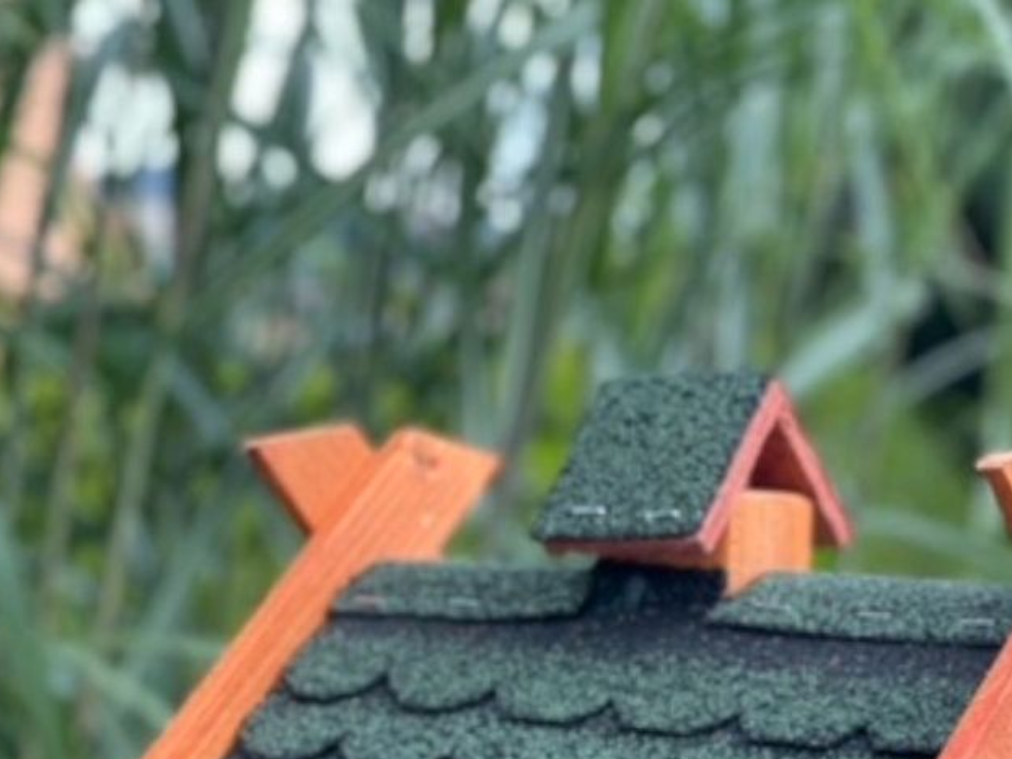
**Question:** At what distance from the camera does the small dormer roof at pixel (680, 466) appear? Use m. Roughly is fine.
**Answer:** About 1.43 metres.

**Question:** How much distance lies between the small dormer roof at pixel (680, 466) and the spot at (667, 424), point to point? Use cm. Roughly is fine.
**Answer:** About 3 centimetres.

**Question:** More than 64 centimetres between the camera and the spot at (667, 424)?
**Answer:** Yes.

